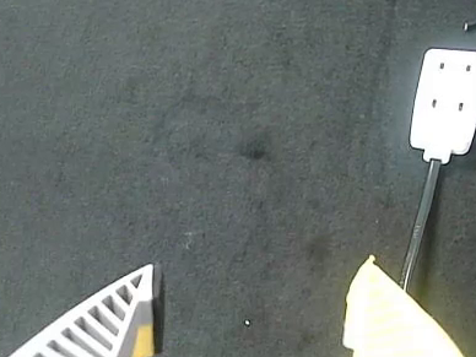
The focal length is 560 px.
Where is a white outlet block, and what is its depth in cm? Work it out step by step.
Position in the image: (452, 81)
Edges: (436, 159), (458, 51)
Size in pixels = √((458 - 436)² + (159 - 51)²) = 110 px
Actual size ≈ 5.5 cm
Depth = focal length × actual size / size in pixels = 560 × 5.5 / 110 = 28.0 cm
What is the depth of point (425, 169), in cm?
28.1
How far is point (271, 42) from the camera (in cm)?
33.5
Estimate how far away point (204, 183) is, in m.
0.315
